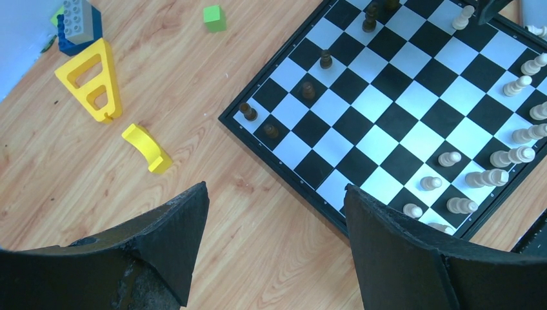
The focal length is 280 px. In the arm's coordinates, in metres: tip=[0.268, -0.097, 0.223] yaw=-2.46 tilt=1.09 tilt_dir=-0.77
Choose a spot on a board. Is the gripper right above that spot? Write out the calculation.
Board: at (409, 103)
Spot straight below the gripper: (310, 201)
Offset right in the picture ~ 0.118 m
Offset up in the picture ~ 0.115 m
Picture right, in the arm's axes = (cos(yaw), sin(yaw)) = (cos(-2.46), sin(-2.46)) = (-0.777, -0.630)
Picture up, in the arm's axes = (-sin(yaw), cos(yaw)) = (0.630, -0.777)
Move = offset right * picture right + offset up * picture up = 0.118 * (-0.777, -0.630) + 0.115 * (0.630, -0.777) = (-0.019, -0.164) m
Goal = tip + move = (0.268, -0.097) + (-0.019, -0.164) = (0.249, -0.261) m
Length of the move = sqrt((-0.019)**2 + (-0.164)**2) = 0.165 m
Lined up (within 0.02 m)? 0.165 >= 0.02, so no
